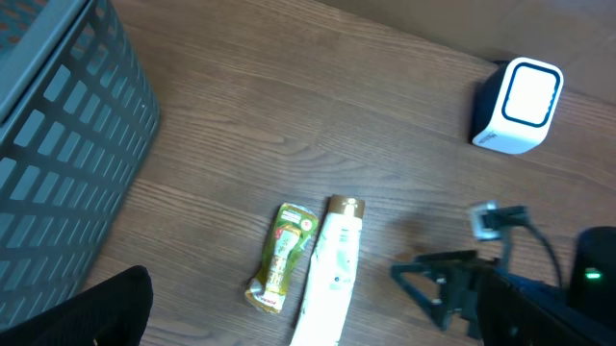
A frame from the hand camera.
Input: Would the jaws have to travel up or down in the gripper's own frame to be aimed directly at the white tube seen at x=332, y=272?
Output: down
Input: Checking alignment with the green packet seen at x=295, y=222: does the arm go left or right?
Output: left
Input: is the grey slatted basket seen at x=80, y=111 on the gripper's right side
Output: Nope.
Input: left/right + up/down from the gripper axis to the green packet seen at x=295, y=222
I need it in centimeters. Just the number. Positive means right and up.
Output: [-1.7, -16.0]
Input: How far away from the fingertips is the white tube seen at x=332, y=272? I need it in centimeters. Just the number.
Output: 32.7
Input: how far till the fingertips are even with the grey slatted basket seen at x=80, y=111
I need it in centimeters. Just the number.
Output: 17.9
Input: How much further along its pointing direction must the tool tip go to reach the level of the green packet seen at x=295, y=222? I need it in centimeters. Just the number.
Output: 26.2
